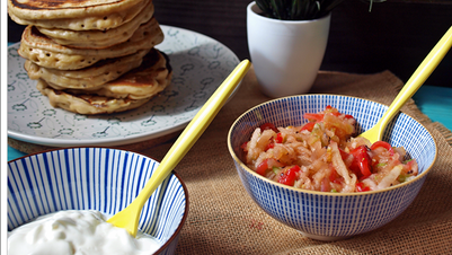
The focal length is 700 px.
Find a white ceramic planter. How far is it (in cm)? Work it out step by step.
Position in the image: (285, 52)
Opposite edges: (254, 2), (308, 90)
Span in the image = √((308 - 254)² + (90 - 2)²) = 103 px
True span ≈ 8.5 cm
Depth = focal length · true span / span in the image = 700 · 8.5 / 103 = 57.8 cm
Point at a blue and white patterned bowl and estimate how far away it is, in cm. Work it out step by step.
Position in the image: (322, 203)
Opposite edges: (235, 160), (424, 178)
Span in the image = √((424 - 235)² + (178 - 160)²) = 190 px
True span ≈ 11.0 cm
Depth = focal length · true span / span in the image = 700 · 11.0 / 190 = 40.5 cm
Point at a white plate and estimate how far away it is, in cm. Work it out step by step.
Position in the image: (125, 125)
Opposite edges: (8, 128), (238, 62)
Span in the image = √((238 - 8)² + (128 - 62)²) = 239 px
True span ≈ 18.4 cm
Depth = focal length · true span / span in the image = 700 · 18.4 / 239 = 53.9 cm
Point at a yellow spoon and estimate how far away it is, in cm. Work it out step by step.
Position in the image: (180, 148)
Opposite edges: (120, 227), (246, 60)
Span in the image = √((246 - 120)² + (227 - 60)²) = 209 px
True span ≈ 12.7 cm
Depth = focal length · true span / span in the image = 700 · 12.7 / 209 = 42.5 cm
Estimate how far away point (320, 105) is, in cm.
48.8
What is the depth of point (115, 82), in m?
0.527
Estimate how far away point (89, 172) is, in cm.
43.1
